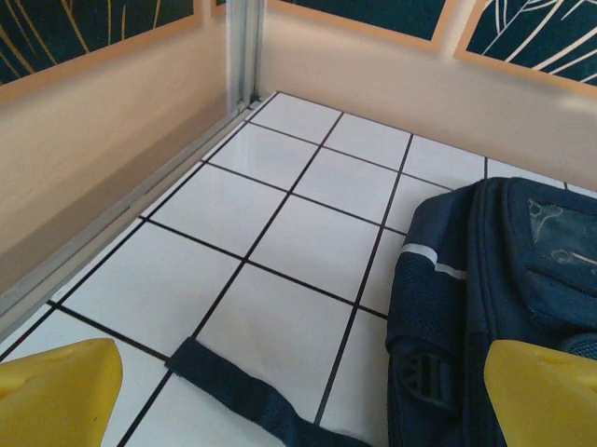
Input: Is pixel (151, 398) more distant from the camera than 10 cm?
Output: yes
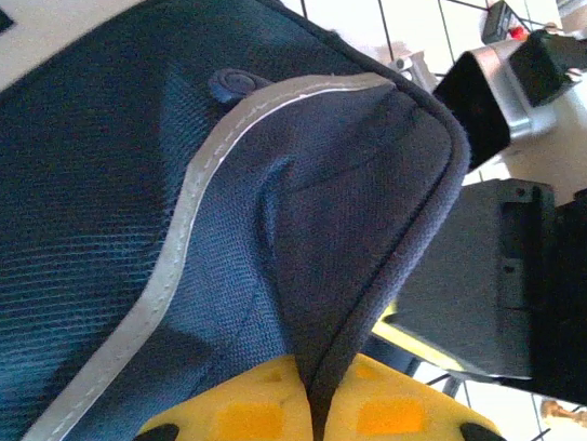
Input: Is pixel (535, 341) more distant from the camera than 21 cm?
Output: no
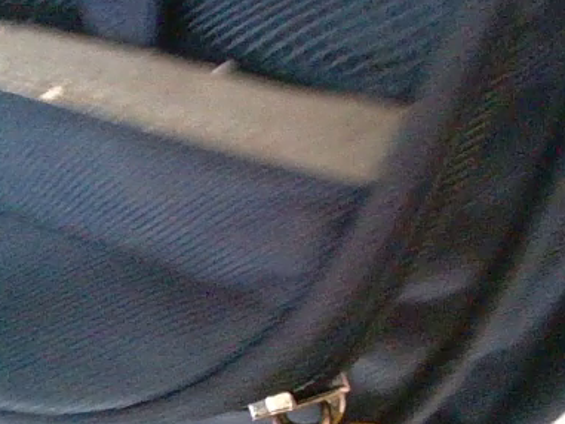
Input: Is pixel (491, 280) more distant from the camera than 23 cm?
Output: no
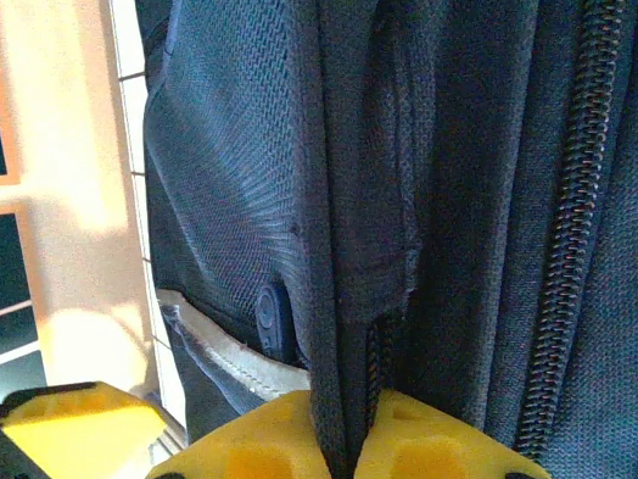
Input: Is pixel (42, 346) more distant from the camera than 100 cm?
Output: no
